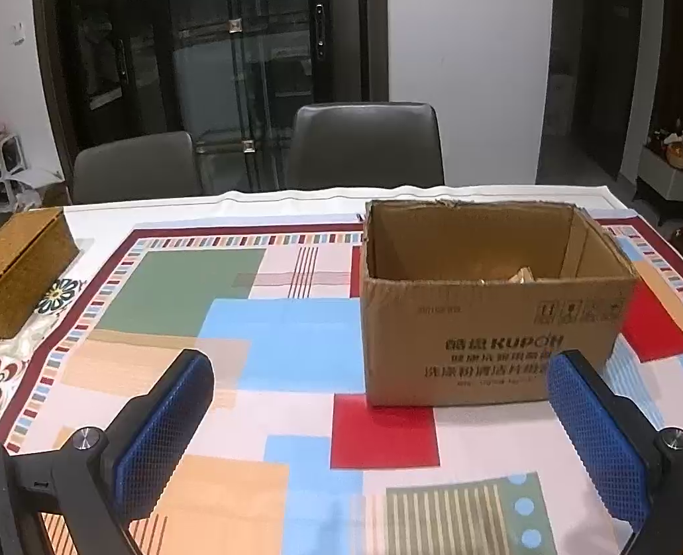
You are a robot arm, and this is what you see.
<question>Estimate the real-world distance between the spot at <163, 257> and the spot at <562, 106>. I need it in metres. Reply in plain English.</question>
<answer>The segment joining the spot at <163, 257> and the spot at <562, 106> has a length of 3.583 metres.</answer>
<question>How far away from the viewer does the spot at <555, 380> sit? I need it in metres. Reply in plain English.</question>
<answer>The spot at <555, 380> appears at a camera distance of 0.102 metres.</answer>
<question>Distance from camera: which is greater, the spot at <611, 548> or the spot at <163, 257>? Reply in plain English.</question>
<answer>From the camera's viewpoint, the farther of the spot at <611, 548> and the spot at <163, 257> is the spot at <163, 257>.</answer>
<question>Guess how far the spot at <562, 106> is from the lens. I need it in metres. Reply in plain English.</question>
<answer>From where the picture was taken, the spot at <562, 106> is about 3.003 metres away.</answer>
